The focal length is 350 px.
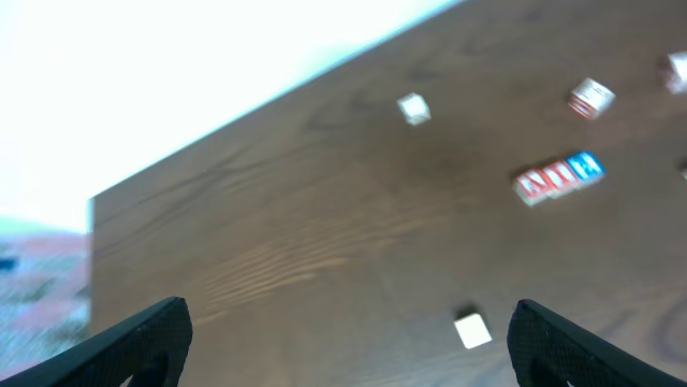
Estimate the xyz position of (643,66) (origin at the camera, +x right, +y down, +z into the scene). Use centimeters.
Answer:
(40.4, -17.3, 46.9)

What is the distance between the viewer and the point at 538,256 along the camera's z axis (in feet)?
1.425

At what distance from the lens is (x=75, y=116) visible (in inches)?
23.65

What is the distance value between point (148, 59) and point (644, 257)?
736mm

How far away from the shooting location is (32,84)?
0.536m

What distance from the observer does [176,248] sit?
2.057 ft

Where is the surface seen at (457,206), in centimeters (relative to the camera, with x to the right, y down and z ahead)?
(15.7, 1.8, 48.8)

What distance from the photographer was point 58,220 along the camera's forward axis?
0.834 m

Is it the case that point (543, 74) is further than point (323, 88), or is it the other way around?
point (323, 88)

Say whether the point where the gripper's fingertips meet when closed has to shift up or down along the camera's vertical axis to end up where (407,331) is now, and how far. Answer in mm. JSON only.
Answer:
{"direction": "down", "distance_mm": 146}

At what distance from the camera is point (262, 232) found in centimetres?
57.8

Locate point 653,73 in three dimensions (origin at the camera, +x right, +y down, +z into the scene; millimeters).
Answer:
(411, -160, 461)

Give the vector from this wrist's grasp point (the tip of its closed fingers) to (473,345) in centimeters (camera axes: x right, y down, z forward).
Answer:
(14.8, 14.0, 30.3)

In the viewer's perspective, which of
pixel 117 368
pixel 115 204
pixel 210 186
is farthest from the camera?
pixel 115 204

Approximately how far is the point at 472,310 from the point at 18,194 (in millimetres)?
902

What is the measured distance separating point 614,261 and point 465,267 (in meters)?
0.168

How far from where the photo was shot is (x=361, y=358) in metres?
0.462

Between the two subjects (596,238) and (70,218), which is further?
(70,218)

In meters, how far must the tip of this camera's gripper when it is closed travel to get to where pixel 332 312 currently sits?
0.423

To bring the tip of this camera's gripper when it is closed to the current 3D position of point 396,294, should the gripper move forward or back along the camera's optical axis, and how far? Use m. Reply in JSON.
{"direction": "forward", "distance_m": 0.380}

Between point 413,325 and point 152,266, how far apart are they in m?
0.477

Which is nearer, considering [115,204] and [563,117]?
[563,117]

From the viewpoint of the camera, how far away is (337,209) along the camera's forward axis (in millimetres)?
548

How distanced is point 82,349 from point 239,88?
2.094ft

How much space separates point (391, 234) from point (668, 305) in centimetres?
32.0

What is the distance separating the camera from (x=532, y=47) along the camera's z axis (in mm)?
531

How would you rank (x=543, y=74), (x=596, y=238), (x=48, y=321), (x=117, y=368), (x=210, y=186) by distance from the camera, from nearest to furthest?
1. (x=117, y=368)
2. (x=596, y=238)
3. (x=543, y=74)
4. (x=210, y=186)
5. (x=48, y=321)
